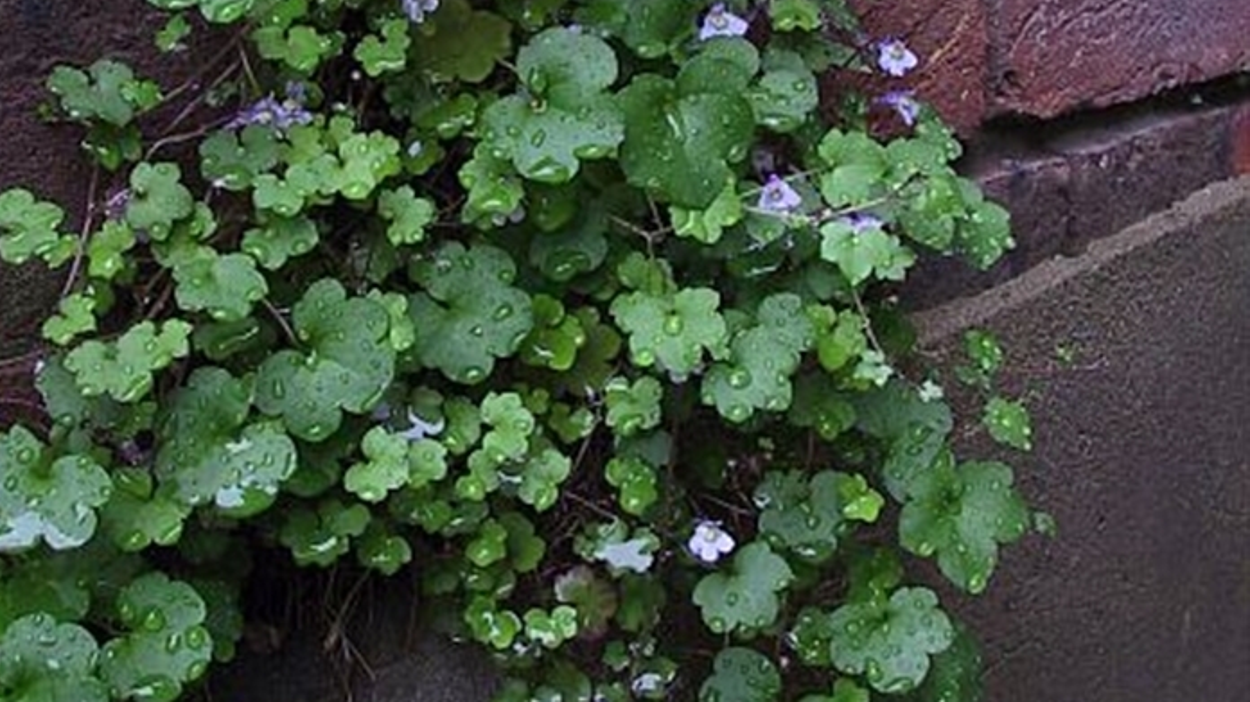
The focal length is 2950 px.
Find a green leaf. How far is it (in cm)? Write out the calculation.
Position in the image: (327, 363)
Edge pixels: (288, 429), (367, 298)
Size in the image = sqrt((367 - 288)^2 + (429 - 298)^2) = 153 px
Real size: about 2.6 cm
Depth = focal length * real size / size in the image = 2950 * 2.6 / 153 = 50.1 cm
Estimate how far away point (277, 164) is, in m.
0.528
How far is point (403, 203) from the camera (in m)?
0.529
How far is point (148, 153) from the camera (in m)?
0.530
